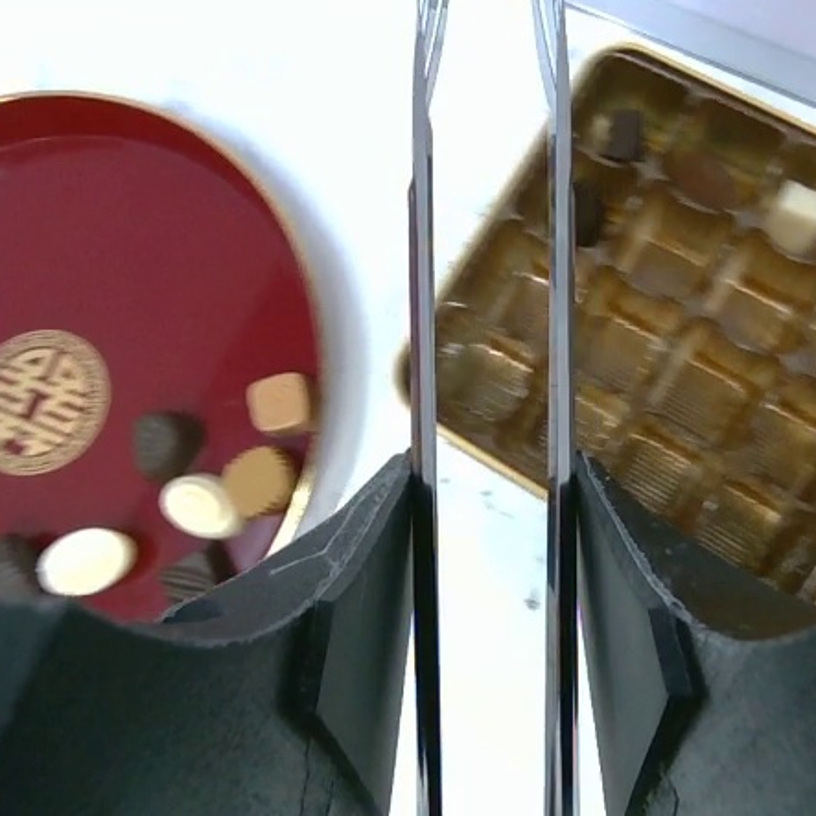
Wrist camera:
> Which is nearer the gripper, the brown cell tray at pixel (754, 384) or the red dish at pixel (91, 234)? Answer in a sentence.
The brown cell tray is nearest.
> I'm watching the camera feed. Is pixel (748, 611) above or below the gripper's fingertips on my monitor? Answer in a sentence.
Pixel (748, 611) appears below the gripper's fingertips in the picture.
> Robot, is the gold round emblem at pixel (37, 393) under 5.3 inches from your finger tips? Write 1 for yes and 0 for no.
0
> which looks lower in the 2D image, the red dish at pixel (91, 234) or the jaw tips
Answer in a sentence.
In the 2D image, the jaw tips appear lower than the red dish at pixel (91, 234).
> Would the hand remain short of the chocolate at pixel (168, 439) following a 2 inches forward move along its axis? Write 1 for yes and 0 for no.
1
